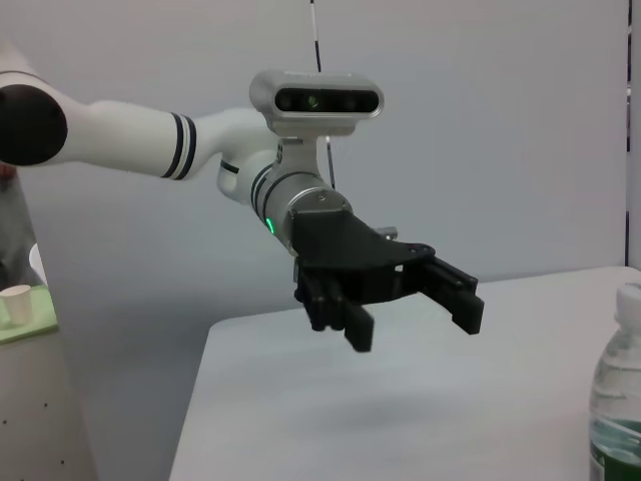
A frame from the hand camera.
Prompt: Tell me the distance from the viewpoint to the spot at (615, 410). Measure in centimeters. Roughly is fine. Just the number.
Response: 35

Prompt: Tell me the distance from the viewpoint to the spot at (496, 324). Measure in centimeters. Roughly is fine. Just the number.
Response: 73

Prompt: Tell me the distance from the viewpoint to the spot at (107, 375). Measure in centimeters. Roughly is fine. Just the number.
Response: 86

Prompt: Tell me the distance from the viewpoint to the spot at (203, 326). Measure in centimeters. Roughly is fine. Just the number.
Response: 85

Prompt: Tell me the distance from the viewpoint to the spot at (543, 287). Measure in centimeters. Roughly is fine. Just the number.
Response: 82

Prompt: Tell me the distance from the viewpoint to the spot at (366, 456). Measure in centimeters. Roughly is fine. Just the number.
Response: 51

